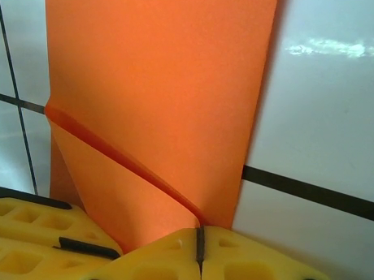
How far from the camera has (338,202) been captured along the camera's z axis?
0.066 metres

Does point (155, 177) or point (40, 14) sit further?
point (40, 14)

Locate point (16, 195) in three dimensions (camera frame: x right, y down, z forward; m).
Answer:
(-0.071, 0.023, 0.135)

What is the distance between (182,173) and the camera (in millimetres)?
95

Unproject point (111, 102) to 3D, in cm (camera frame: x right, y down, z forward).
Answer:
(-2.5, -1.3, 10.8)

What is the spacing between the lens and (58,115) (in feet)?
0.444

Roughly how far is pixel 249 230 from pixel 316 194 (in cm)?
2.3

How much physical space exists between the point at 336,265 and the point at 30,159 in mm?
155

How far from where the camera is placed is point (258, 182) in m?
0.078

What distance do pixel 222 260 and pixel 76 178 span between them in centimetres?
8.4

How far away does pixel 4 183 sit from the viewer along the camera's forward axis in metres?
0.214

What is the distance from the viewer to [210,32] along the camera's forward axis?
2.93 inches

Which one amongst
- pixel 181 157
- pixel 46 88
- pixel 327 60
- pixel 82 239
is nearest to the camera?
pixel 327 60

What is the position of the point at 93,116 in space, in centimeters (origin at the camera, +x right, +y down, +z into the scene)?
(-3.5, -0.9, 11.9)

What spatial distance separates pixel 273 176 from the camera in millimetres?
75

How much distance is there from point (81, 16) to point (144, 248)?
7.7cm

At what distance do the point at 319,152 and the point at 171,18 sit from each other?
0.160ft

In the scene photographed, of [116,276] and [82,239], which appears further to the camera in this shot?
[82,239]

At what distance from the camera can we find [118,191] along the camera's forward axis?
0.118 m

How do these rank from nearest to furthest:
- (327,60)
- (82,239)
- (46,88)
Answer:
(327,60)
(82,239)
(46,88)

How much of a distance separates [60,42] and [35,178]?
0.285 feet

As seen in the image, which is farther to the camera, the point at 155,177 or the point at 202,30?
the point at 155,177

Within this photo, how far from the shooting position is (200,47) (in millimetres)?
78
